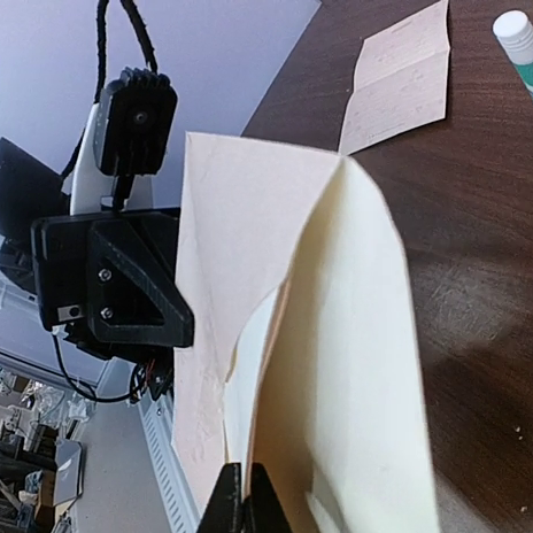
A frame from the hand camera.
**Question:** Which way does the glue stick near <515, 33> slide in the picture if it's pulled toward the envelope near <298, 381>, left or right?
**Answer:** Left

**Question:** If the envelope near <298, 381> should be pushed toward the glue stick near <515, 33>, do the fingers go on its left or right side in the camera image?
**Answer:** Left

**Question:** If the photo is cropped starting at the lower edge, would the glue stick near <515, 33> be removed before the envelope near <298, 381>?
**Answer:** No

